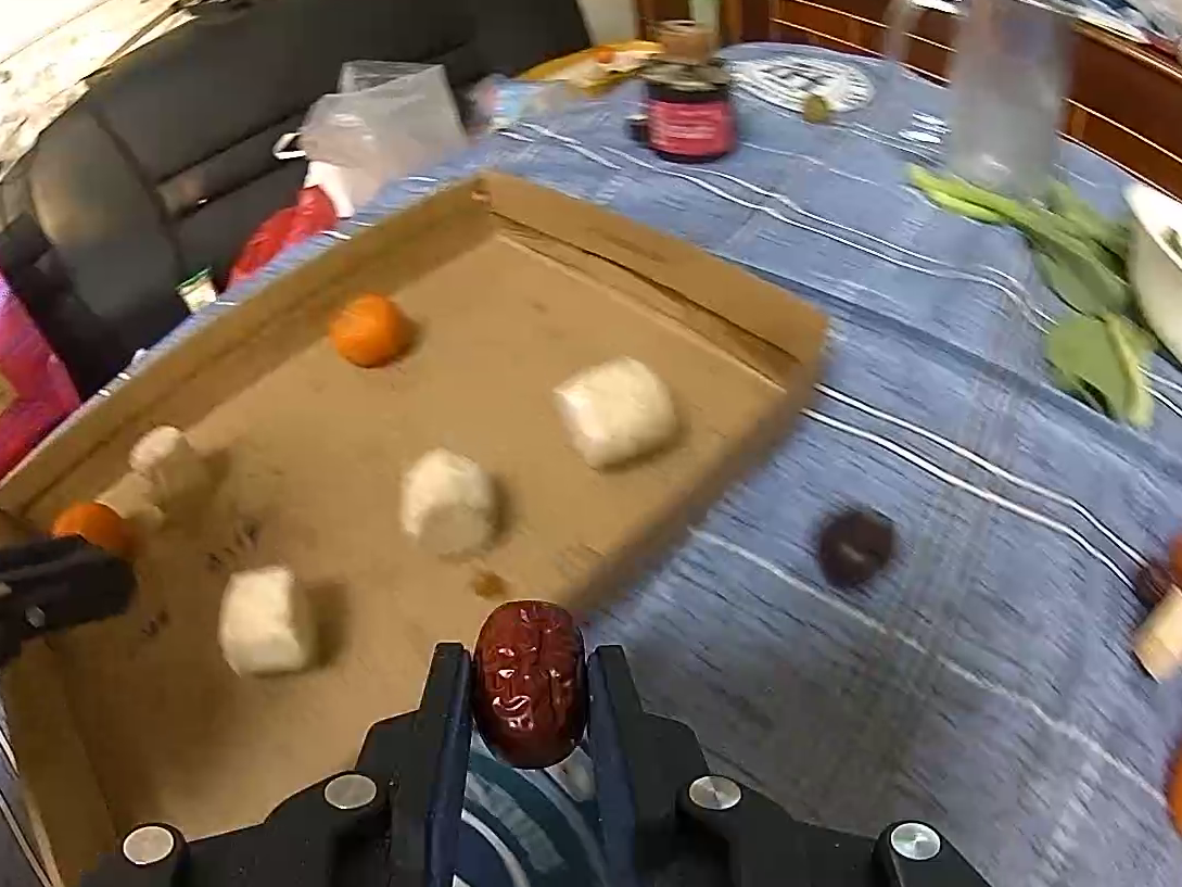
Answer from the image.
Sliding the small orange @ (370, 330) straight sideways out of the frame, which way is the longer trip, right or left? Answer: right
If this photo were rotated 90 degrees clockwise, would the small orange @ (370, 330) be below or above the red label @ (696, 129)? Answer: above
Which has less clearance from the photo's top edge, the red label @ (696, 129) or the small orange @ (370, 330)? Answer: the red label
